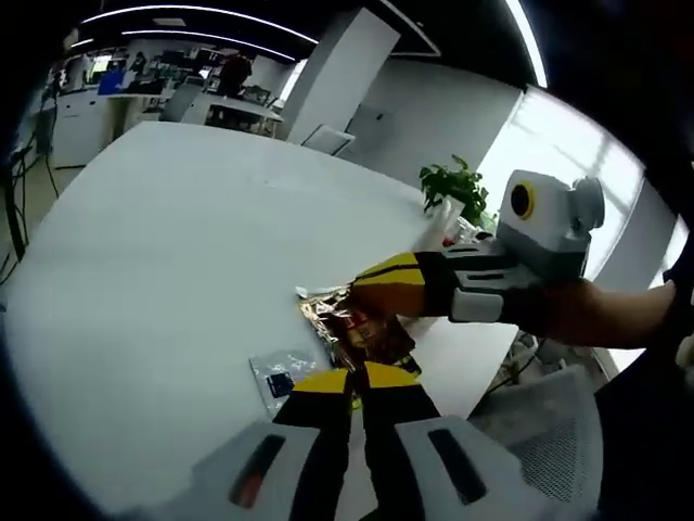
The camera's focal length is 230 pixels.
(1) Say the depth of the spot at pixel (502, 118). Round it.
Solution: Around 6 ft.
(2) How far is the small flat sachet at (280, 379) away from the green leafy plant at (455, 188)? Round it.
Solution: Around 3 ft.
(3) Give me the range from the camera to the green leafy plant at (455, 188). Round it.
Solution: Around 3 ft.
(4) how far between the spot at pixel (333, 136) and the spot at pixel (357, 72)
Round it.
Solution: Around 6 ft.
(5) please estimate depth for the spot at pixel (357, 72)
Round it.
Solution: Around 7 ft.
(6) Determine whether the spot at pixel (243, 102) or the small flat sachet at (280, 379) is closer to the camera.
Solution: The small flat sachet at (280, 379).
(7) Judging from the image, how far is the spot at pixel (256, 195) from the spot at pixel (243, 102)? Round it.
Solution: Around 10 ft.
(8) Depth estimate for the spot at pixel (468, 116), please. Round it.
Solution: Around 7 ft.
